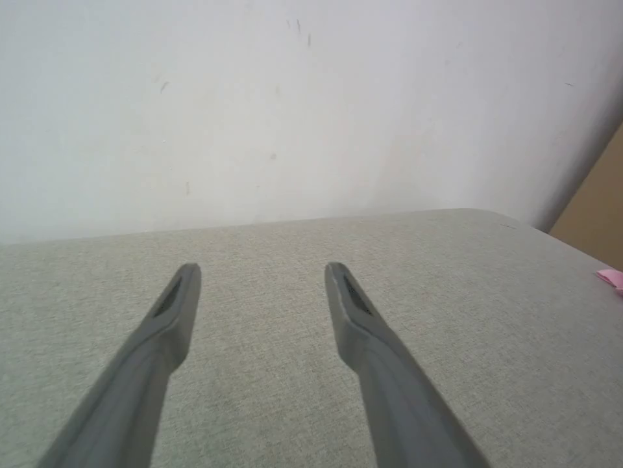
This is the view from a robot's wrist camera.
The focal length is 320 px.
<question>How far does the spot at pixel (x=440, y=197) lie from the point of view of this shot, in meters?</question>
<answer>It's 0.728m away.</answer>
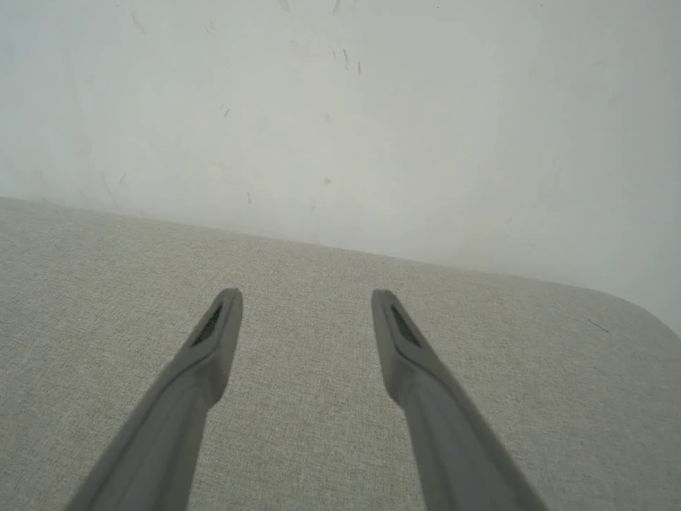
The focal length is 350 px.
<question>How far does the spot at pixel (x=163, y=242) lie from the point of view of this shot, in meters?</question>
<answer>It's 0.395m away.</answer>
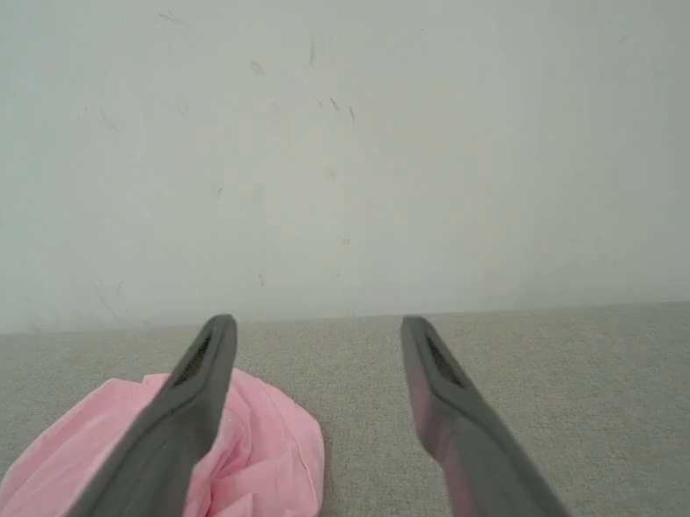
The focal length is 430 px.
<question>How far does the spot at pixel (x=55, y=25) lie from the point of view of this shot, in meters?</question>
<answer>It's 0.472m away.</answer>
